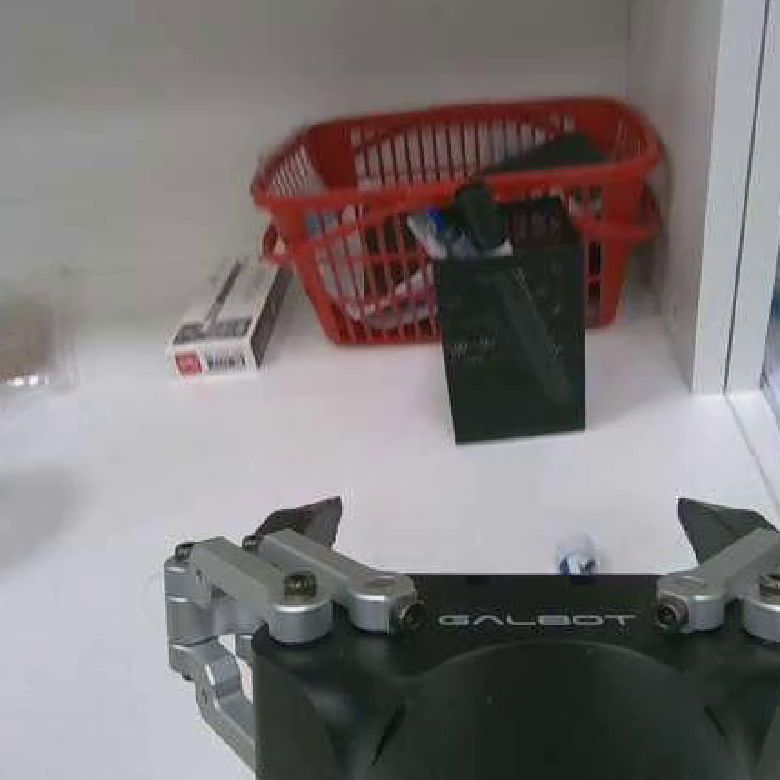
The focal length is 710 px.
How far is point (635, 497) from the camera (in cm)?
34.0
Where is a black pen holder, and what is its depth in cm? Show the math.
Position in the image: (508, 308)
Edge pixels: (442, 327), (583, 311)
Span in pixels = √((583 − 442)² + (327 − 311)²) = 142 px
Real span ≈ 6.9 cm
Depth = focal length × real span ÷ span in pixels = 710 × 6.9 ÷ 142 = 34.5 cm
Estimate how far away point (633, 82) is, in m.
0.506
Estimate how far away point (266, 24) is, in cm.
51.9
